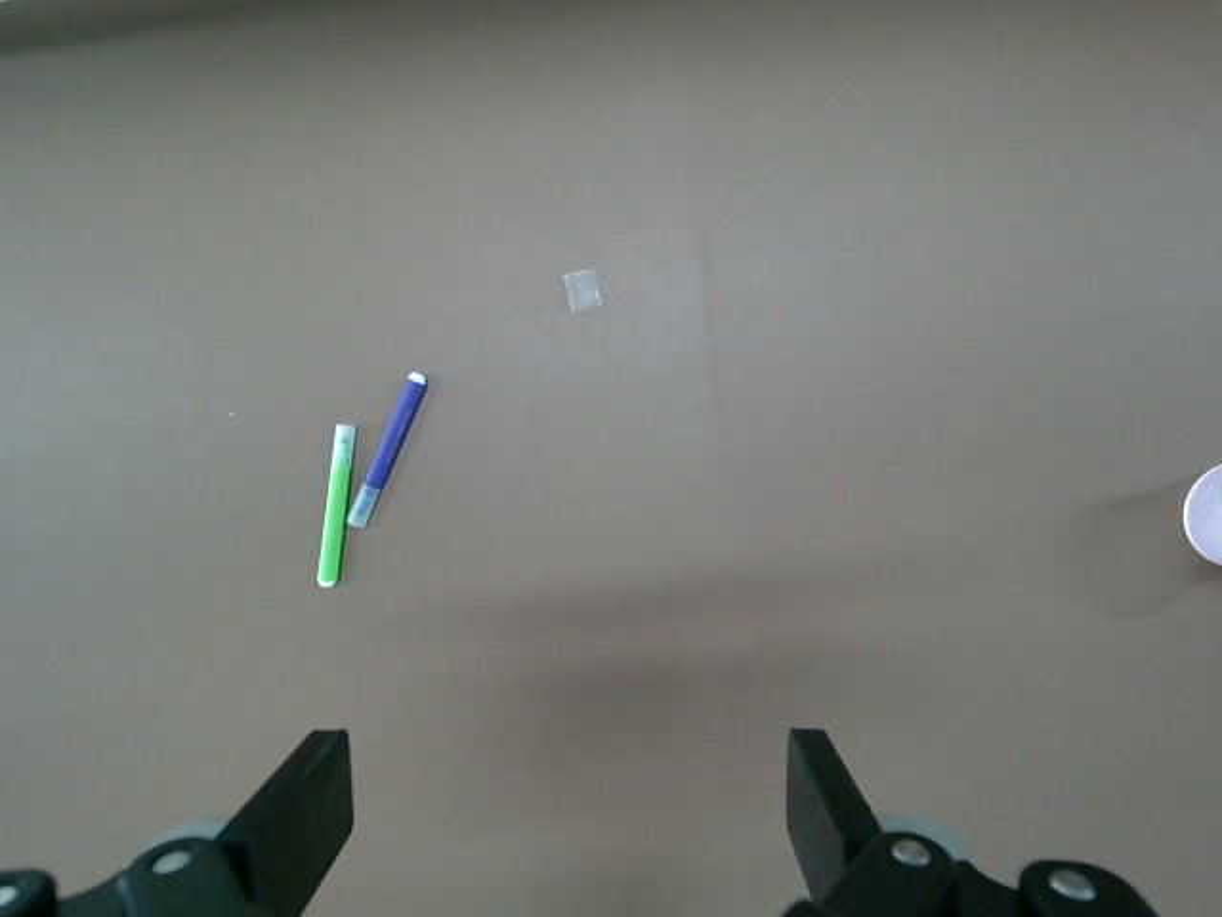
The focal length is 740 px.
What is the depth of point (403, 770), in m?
0.596
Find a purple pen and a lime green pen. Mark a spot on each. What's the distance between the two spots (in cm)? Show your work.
Purple pen: pixel (390, 449), depth ≈ 57.4 cm
Lime green pen: pixel (335, 507), depth ≈ 57.9 cm
Difference in the image plane ≈ 6.4 cm
Depth difference = 57.9 − 57.4 = 0.5 cm
Distance = √(difference in the image plane² + depth difference²) = √(6.4² + 0.5²) = 6.4 cm
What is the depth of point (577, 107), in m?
0.546
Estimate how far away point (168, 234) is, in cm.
57.5
